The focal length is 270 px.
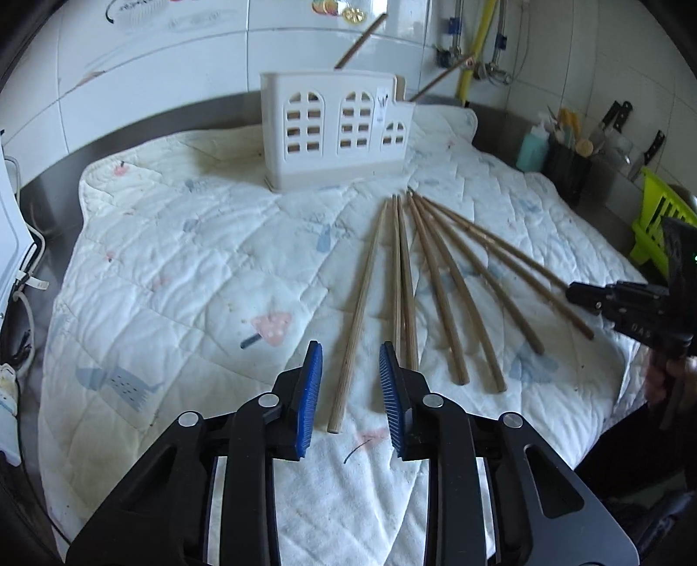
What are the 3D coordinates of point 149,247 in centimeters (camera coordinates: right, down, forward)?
(-20.3, -3.4, 21.3)

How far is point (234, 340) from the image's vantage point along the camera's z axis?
155 mm

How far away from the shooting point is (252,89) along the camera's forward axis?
12.57 inches

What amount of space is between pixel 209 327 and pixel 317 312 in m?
0.074

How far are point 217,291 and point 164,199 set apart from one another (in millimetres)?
213

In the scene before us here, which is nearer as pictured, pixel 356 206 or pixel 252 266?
pixel 252 266

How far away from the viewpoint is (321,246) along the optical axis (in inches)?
8.92

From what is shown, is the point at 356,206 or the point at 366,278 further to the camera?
the point at 356,206

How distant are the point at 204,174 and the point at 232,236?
185mm

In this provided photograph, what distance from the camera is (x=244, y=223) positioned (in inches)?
9.66

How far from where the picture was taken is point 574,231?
0.997 ft

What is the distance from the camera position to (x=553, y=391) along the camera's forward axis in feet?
0.453

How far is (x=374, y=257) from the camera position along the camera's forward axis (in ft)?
0.724

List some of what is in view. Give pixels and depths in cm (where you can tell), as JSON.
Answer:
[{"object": "green rack", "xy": [654, 218]}, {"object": "white slotted utensil holder", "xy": [336, 131], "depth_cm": 26.7}, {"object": "teal bottle", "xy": [534, 150], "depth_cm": 45.1}, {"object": "white quilted cloth", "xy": [183, 261], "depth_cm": 20.2}]

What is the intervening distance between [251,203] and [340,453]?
0.840 ft

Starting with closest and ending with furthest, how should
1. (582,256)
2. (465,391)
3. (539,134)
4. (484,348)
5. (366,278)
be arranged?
(465,391)
(484,348)
(366,278)
(582,256)
(539,134)

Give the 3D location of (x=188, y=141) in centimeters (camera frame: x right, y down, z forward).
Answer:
(-23.5, -20.3, 29.7)

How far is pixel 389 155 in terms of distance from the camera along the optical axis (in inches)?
12.88
